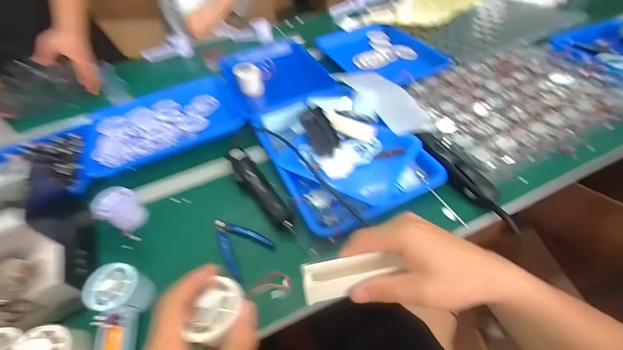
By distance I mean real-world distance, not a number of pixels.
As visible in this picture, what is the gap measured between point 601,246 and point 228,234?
1.008 metres

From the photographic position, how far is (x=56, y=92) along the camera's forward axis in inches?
30.45

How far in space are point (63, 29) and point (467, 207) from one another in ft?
3.448

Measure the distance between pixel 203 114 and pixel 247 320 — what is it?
562 millimetres

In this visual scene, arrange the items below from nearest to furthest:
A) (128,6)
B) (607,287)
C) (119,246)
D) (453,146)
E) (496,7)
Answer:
1. (119,246)
2. (453,146)
3. (607,287)
4. (496,7)
5. (128,6)

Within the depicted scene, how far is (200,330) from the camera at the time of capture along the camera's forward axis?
0.243 metres

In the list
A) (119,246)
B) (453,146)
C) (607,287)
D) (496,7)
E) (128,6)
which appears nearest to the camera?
(119,246)

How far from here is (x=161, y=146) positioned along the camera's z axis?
0.615m

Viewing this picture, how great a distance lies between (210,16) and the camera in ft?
3.284

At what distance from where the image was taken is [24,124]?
0.744 m

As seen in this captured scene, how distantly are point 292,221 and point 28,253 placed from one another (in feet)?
1.147

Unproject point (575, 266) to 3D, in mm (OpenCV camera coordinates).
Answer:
(814, 283, 858)

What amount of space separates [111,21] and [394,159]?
1.473 metres

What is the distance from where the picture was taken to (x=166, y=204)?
19.88 inches

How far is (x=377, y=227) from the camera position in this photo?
0.279 meters

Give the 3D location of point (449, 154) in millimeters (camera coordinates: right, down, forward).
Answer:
(249, -37, 500)

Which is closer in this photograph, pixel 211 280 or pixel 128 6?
pixel 211 280

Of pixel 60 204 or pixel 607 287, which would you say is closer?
pixel 60 204

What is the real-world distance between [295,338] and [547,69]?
0.882 m

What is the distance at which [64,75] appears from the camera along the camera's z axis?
751 millimetres

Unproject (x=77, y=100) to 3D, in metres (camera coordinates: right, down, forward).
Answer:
(-0.671, -0.213, 0.795)

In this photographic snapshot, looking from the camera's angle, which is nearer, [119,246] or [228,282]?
[228,282]

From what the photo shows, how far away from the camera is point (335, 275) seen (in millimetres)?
275
